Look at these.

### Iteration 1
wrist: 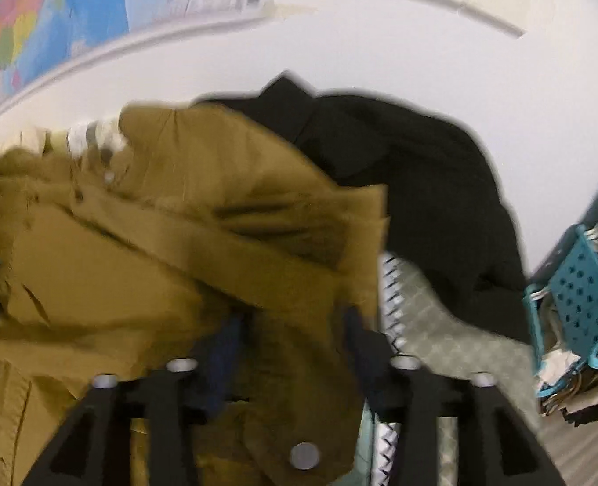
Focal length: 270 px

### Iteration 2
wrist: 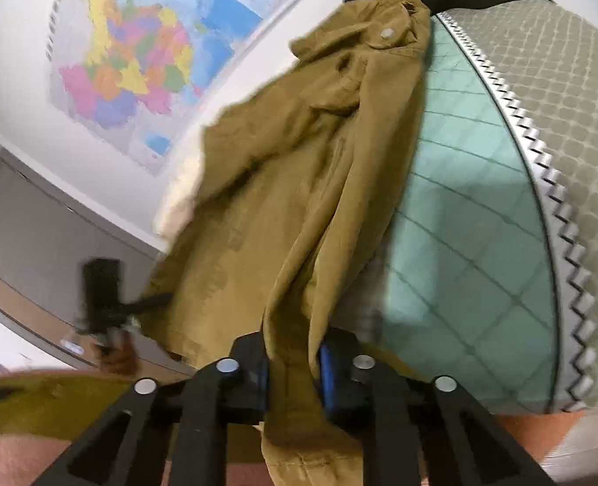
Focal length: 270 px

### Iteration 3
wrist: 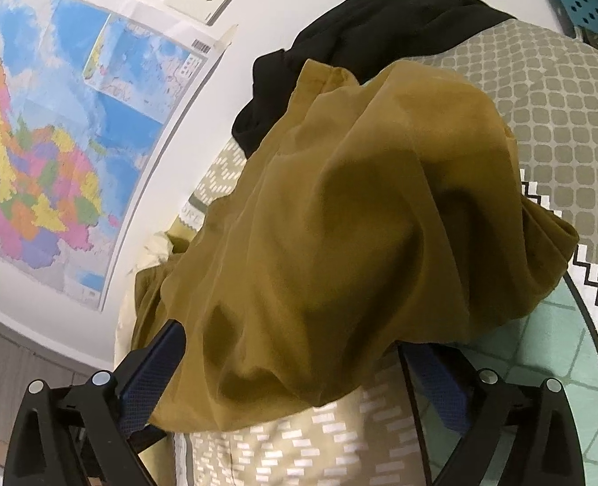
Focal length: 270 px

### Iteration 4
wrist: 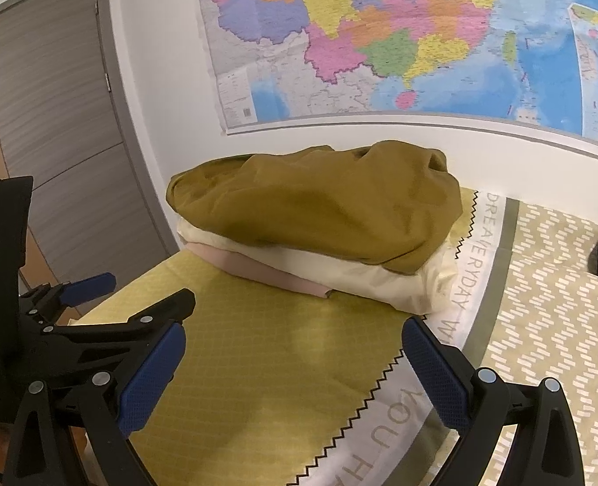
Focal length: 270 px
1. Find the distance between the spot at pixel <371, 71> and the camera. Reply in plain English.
The range from the camera to the spot at pixel <371, 71> is 35.7 centimeters.
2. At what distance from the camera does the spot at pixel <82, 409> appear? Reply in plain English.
Measured from the camera, the spot at pixel <82, 409> is 4.3 centimeters away.
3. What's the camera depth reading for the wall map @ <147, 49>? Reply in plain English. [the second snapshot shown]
Looking through the camera, the wall map @ <147, 49> is about 46.6 centimeters away.
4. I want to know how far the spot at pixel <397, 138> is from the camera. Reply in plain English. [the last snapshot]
The camera is separated from the spot at pixel <397, 138> by 39.0 centimeters.
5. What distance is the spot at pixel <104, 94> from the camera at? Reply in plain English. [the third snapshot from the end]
The depth of the spot at pixel <104, 94> is 59.4 centimeters.
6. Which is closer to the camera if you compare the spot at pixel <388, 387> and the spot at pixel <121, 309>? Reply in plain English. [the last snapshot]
Between the spot at pixel <388, 387> and the spot at pixel <121, 309>, the one closer to the camera is the spot at pixel <388, 387>.
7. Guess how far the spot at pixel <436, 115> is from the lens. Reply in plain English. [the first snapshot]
The range from the camera to the spot at pixel <436, 115> is 25.1 centimeters.
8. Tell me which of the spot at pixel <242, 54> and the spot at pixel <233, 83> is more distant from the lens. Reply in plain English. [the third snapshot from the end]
Comparing how far the spot at pixel <242, 54> and the spot at pixel <233, 83> are from the camera, the farther is the spot at pixel <233, 83>.
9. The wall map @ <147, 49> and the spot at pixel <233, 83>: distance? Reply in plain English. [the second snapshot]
The segment joining the wall map @ <147, 49> and the spot at pixel <233, 83> has a length of 25.6 centimeters.
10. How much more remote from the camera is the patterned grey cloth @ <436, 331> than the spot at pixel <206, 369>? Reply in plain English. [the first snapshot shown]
Along the optical axis, the patterned grey cloth @ <436, 331> is offset behind the spot at pixel <206, 369> by 9.8 centimeters.
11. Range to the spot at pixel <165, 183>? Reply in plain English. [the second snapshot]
The distance between the camera and the spot at pixel <165, 183> comes out to 101.3 centimeters.
